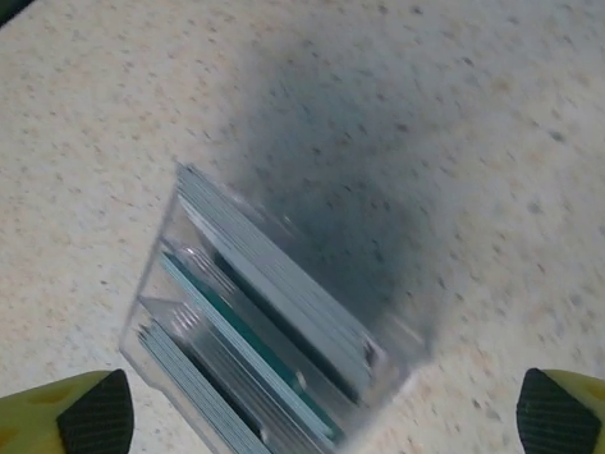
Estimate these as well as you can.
Query: How much farther into the scene does pixel (x=59, y=111) lie than pixel (x=356, y=24)?
(A) 9.9 centimeters
(B) 5.1 centimeters
(C) 19.2 centimeters
Result: (A)
Query: Is the separation between pixel (x=31, y=131) and the camera under 70 centimeters?
(A) No
(B) Yes
Result: (B)
Query: How far do you reckon pixel (x=31, y=131) is from pixel (x=356, y=24)?
(A) 89.0 centimeters
(B) 45.1 centimeters
(C) 22.9 centimeters
Result: (C)
Query: Looking at this photo, what's the depth of pixel (x=279, y=212)?
(A) 23.4 centimeters
(B) 71.1 centimeters
(C) 123.9 centimeters
(D) 40.8 centimeters
Result: (A)
Query: Tell me the distance from the viewpoint to pixel (x=282, y=58).
(A) 40.9 centimeters
(B) 22.8 centimeters
(C) 73.7 centimeters
Result: (B)
Query: Give me the range from the camera to pixel (x=54, y=431).
(A) 4.0 centimeters
(B) 7.1 centimeters
Result: (B)
